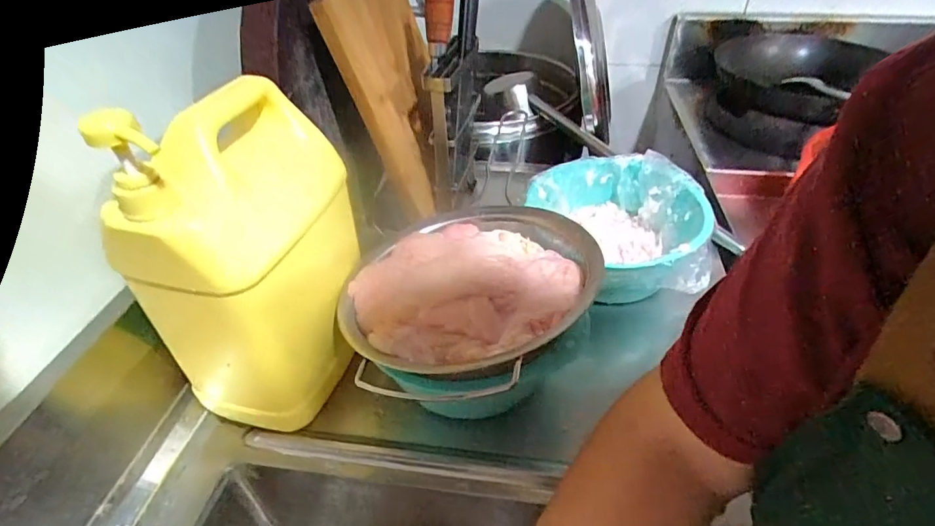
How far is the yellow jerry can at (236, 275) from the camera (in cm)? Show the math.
Endpoints: (240, 75), (243, 424)
Actual span ≈ 31.5 cm
Apparent span = sqrt((243 - 240)^2 + (424 - 75)^2) = 349 px
Focal length ≈ 490 px
Depth = focal length * actual span / apparent span = 490 * 31.5 / 349 = 44.2 cm
